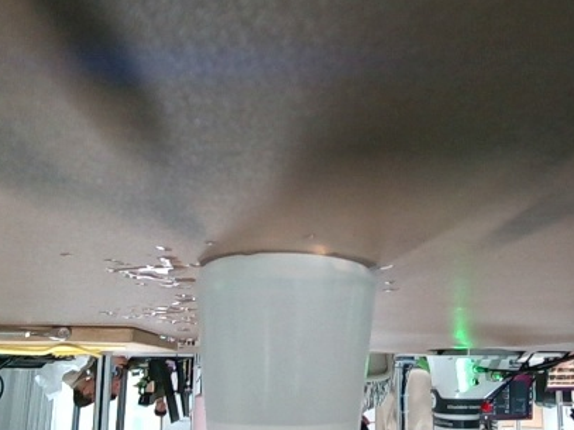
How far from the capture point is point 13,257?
0.703 ft

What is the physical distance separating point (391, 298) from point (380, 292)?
2.3 cm

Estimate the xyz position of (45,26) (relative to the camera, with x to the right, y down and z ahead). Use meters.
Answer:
(-0.028, -0.022, 0.069)

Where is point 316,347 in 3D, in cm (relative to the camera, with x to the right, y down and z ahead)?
(1.0, 4.6, 18.7)

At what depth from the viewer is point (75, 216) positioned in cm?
15.2

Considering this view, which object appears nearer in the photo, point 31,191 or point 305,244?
point 31,191

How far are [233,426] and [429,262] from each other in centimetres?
9.4

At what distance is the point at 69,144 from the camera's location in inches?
4.05

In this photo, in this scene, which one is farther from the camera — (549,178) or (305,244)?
(305,244)

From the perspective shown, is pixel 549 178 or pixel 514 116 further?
pixel 549 178

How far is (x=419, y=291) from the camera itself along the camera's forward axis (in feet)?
0.924

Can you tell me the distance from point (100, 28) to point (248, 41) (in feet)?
0.056

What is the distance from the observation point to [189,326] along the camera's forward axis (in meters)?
0.553

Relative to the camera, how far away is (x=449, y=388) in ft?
4.102

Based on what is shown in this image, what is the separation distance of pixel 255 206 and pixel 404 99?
0.063 metres

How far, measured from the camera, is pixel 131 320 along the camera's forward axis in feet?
1.635

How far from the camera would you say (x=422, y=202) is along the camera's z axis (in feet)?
0.426

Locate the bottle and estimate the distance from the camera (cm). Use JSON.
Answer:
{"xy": [287, 388], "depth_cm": 18.3}
